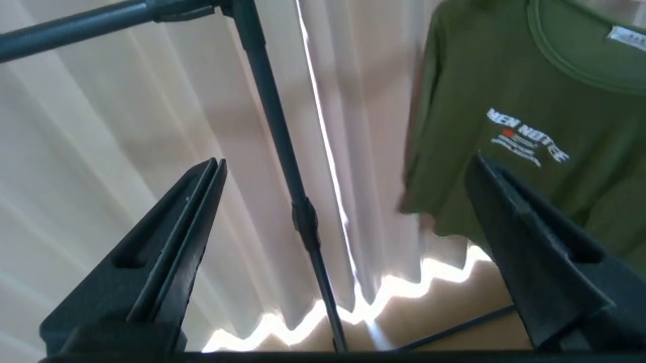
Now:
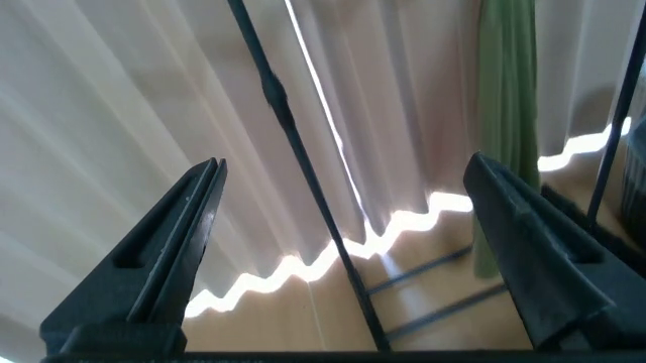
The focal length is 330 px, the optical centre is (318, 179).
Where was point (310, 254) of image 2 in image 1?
[293, 317]
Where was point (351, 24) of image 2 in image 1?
[379, 108]
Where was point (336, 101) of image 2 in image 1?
[349, 179]
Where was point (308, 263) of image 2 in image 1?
[290, 326]
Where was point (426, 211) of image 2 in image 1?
[418, 280]
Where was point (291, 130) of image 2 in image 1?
[311, 248]
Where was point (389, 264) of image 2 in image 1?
[375, 333]
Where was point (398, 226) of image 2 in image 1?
[388, 293]
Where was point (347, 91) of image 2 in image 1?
[362, 171]
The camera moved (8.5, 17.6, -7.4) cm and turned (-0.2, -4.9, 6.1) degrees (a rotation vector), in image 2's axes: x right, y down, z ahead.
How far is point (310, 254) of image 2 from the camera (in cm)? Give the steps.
Match in image 1: (293, 317)
Lens distortion: small
Without the rotation = (293, 317) rotated by (0.2, 4.9, -6.1) degrees = (336, 316)
Parallax in y = 316 - 254 = 62 px
Pixels from centre = 316 - 179 = 137 px
Depth = (focal length * move down - pixels from centre * move ahead) / parallax = (330 * 17.6 - 137 * (-7.4)) / 62 = (5808 - (-1013.8)) / 62 = 6821.8 / 62 = 110.0 cm
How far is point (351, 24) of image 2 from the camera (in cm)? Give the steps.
Match in image 1: (379, 108)
Lens distortion: small
Without the rotation = (379, 108) rotated by (0.2, 4.9, -6.1) degrees = (401, 98)
Parallax in y = 98 - 24 = 74 px
Pixels from centre = 98 - 179 = -81 px
Depth = (focal length * move down - pixels from centre * move ahead) / parallax = (330 * 17.6 - (-81) * (-7.4)) / 74 = (5808 - 599.4) / 74 = 5208.6 / 74 = 70.4 cm
